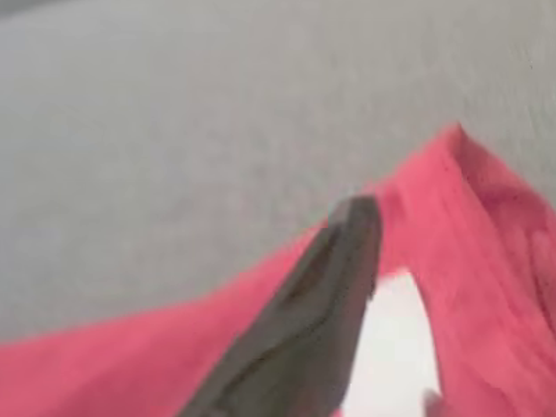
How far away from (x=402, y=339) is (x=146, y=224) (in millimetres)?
129

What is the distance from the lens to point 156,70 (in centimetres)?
33.6

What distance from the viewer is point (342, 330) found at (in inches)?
3.56

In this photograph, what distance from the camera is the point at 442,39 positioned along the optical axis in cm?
27.1

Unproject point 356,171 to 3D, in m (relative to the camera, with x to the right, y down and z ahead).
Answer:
(0.027, -0.013, 0.244)

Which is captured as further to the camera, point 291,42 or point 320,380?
point 291,42

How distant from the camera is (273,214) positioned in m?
0.248

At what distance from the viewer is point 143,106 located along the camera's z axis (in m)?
0.320

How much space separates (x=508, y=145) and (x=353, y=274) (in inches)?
5.81

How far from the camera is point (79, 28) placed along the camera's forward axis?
1.301 ft

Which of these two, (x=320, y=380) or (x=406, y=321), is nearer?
(x=320, y=380)

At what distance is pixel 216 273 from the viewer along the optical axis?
0.797ft

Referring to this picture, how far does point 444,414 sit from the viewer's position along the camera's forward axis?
14.9 centimetres

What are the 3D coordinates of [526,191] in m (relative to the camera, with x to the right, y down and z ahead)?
(0.067, -0.004, 0.182)

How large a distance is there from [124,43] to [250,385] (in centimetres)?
30.8

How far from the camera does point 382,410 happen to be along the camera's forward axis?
0.156m

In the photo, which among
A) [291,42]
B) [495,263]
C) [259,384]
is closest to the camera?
[259,384]

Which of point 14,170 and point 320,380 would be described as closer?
point 320,380

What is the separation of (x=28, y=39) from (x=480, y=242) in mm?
315

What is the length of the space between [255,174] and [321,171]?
0.026 meters

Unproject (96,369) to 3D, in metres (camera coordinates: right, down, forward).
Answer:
(-0.045, 0.042, 0.208)

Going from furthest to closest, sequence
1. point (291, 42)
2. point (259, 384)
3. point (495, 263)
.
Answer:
point (291, 42), point (495, 263), point (259, 384)

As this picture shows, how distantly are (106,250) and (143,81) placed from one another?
0.094m
